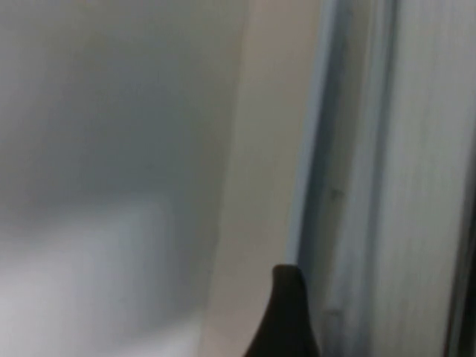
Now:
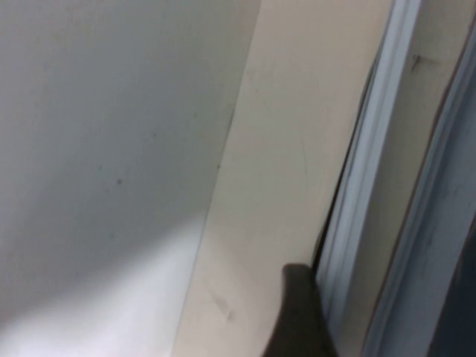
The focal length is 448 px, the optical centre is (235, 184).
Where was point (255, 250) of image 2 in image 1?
[231, 333]
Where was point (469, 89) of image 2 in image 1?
[374, 203]
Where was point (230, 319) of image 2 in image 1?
out of view
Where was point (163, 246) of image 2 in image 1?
[156, 335]
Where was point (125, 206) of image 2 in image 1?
[117, 311]
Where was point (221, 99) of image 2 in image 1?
[194, 225]
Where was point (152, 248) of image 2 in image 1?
[145, 337]
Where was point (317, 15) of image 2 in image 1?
[256, 162]
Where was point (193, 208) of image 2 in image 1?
[181, 304]
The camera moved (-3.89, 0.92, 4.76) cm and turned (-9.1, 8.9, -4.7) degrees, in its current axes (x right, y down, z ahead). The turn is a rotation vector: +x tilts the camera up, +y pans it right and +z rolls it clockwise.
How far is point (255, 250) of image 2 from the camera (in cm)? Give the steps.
Match in image 1: (231, 333)
Lens distortion: small
With the camera's turn undone = (231, 333) rotated by (9.1, -8.9, 4.7) degrees = (153, 255)
Disparity in x = 153 − 255 = -102 px
Pixels from centre = 153 − 235 = -82 px
Depth = (focal length × move right − pixels from centre × move ahead) ÷ disparity = (448 × (-3.89) − (-82) × 4.76) ÷ (-102) = (-1742.72 − (-390.32)) ÷ (-102) = -1352.4 ÷ (-102) = 13.3 cm
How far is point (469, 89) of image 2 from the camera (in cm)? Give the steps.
Match in image 1: (374, 203)
Lens distortion: small
With the camera's turn undone = (374, 203) rotated by (9.1, -8.9, 4.7) degrees = (302, 140)
Disparity in x = 302 − 469 = -167 px
Pixels from centre = 302 − 235 = 67 px
Depth = (focal length × move right − pixels from centre × move ahead) ÷ disparity = (448 × (-3.89) − 67 × 4.76) ÷ (-167) = (-1742.72 − 318.92) ÷ (-167) = -2061.64 ÷ (-167) = 12.3 cm
